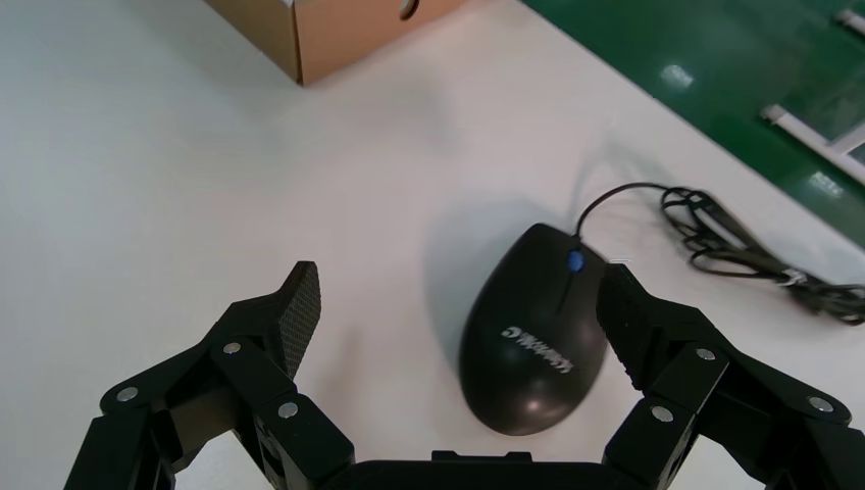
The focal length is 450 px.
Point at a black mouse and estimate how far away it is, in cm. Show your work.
Location: (532, 347)
Opposite edges: (472, 308), (602, 360)
Size in the image = √((602 − 472)² + (360 − 308)²) = 140 px
Actual size ≈ 6.1 cm
Depth = focal length × actual size ÷ size in the image = 450 × 6.1 ÷ 140 = 19.6 cm
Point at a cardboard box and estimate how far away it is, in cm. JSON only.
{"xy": [313, 35], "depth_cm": 26.0}
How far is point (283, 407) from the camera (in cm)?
8.0
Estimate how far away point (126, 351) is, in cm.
18.2
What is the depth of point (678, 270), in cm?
27.3
